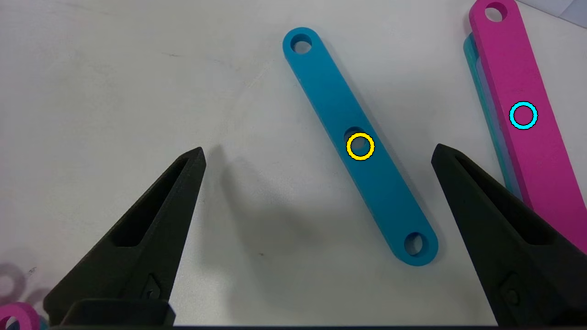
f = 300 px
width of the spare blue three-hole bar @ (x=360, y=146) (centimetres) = 1.8
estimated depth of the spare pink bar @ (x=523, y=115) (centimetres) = 12.1
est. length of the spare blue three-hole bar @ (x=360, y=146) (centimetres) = 11.7
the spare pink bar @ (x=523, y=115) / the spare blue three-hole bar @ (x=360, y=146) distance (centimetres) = 6.7
